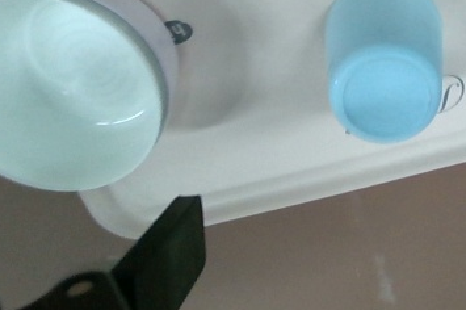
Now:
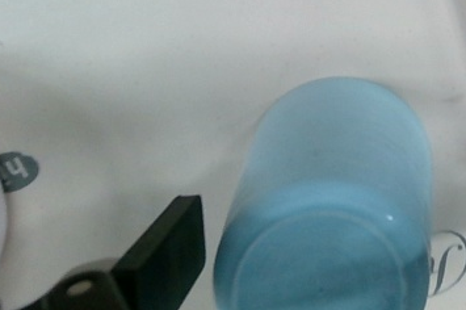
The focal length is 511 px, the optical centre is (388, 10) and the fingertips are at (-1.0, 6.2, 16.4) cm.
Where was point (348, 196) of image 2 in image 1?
[400, 52]
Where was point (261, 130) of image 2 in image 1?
[337, 11]
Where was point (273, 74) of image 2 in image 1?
out of view
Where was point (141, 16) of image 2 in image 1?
out of view
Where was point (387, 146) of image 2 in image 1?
[418, 24]
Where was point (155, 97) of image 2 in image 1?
out of view
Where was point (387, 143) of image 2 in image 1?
[418, 22]
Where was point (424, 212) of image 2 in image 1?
[439, 61]
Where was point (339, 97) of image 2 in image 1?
out of view
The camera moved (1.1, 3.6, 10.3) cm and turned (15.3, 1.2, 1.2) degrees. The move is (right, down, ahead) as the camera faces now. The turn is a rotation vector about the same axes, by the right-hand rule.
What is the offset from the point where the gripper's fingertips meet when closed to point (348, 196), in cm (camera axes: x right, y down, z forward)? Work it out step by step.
Same point in image 1: (400, 52)
Lens distortion: small
Without the rotation = (400, 52) rotated by (-15.3, -1.2, -1.2) degrees = (392, 196)
Parallax in x = 392 - 348 = 44 px
Pixels from centre = 392 - 388 = 4 px
Depth = (focal length · move right - pixels from centre · move ahead) / parallax = (511 · 1.1 - 4 · 10.3) / 44 = (562.1 - 41.2) / 44 = 520.9 / 44 = 11.8 cm
Right of the camera = (x - centre x) · depth / focal length = (348 - 388) · 11.8 / 511 = -0.9 cm
Down from the camera = (y - centre y) · depth / focal length = (196 - 10) · 11.8 / 511 = 4.3 cm
Offset = (right, down, depth) - fingertips = (-0.9, 4.3, 11.8) - (-1.0, 6.2, 16.4) = (0.1, -1.9, -4.6) cm
If I closed now, would that point be between the fingertips? no
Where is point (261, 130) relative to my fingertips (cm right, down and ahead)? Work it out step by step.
Same point in image 1: (337, 11)
Lens distortion: small
Without the rotation = (337, 11) rotated by (-15.3, -1.2, -1.2) degrees = (325, 152)
Parallax in x = 325 - 261 = 64 px
Pixels from centre = 325 - 388 = -63 px
Depth = (focal length · move right - pixels from centre · move ahead) / parallax = (511 · 1.1 - (-63) · 10.3) / 64 = (562.1 - (-648.9)) / 64 = 1211 / 64 = 18.9 cm
Right of the camera = (x - centre x) · depth / focal length = (261 - 388) · 18.9 / 511 = -4.7 cm
Down from the camera = (y - centre y) · depth / focal length = (130 - 10) · 18.9 / 511 = 4.4 cm
Offset = (right, down, depth) - fingertips = (-4.7, 4.4, 18.9) - (-1.0, 6.2, 16.4) = (-3.7, -1.8, 2.5) cm
If I closed now, would that point be between the fingertips? no
